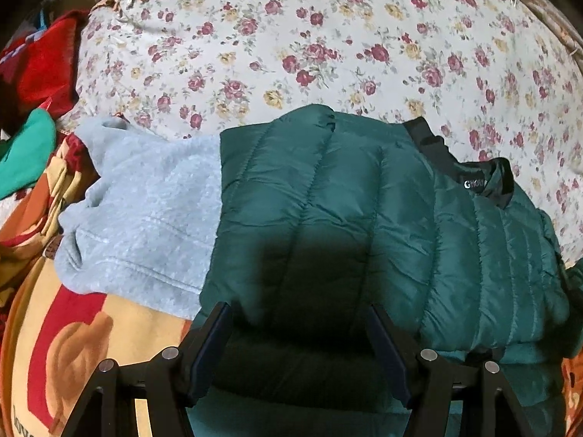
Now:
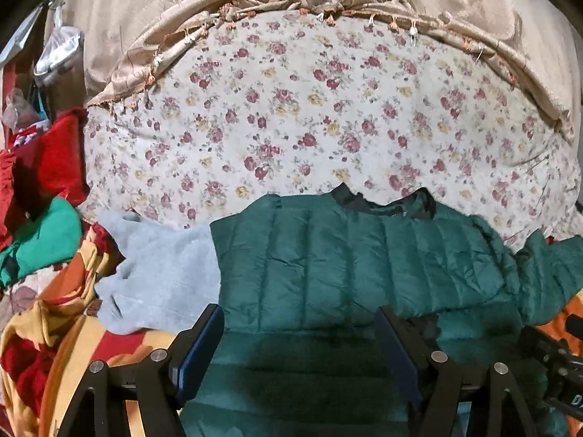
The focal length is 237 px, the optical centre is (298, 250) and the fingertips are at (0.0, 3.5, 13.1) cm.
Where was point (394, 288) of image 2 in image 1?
[480, 302]
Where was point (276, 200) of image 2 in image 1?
[328, 114]
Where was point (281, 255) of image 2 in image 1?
[331, 205]
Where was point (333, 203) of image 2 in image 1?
[409, 141]
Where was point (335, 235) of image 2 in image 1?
[421, 196]
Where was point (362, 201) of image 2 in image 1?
[444, 149]
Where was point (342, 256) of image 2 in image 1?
[427, 233]
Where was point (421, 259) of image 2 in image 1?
[510, 266]
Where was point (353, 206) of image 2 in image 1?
[432, 153]
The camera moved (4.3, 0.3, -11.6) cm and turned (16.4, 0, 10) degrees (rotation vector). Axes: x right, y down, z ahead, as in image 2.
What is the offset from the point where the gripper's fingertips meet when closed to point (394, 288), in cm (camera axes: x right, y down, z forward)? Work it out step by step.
Match in image 1: (480, 302)
Lens distortion: too large to triangulate
Depth ≈ 25.0 cm
Right of the camera ≈ 10.9 cm
Down from the camera ≈ 4.3 cm
Offset = (right, down, depth) - fingertips = (10.9, 4.3, 25.0) - (0.0, 3.5, 13.1) = (10.9, 0.8, 11.9) cm
If I closed now, would that point be between the fingertips? no
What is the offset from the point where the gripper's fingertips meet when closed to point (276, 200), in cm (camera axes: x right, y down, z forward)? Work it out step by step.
Match in image 1: (328, 114)
Lens distortion: significant, but it mostly cancels in the depth
Without the rotation = (328, 114) rotated by (-16.4, 0, -10) degrees = (309, 190)
Disparity in x = 309 - 276 = 33 px
Pixels from centre = 309 - 298 = 11 px
Depth = (focal length × move right - pixels from centre × move ahead) / disparity = (237 × 4.3 - 11 × (-11.6)) / 33 = (1019.1 - (-127.6)) / 33 = 1146.7 / 33 = 34.7 cm
Right of the camera ≈ -3.3 cm
Down from the camera ≈ -7.6 cm
Offset = (right, down, depth) - fingertips = (-3.3, -7.6, 34.7) - (0.0, 3.5, 13.1) = (-3.3, -11.1, 21.6) cm
If I closed now, would that point be between the fingertips? no
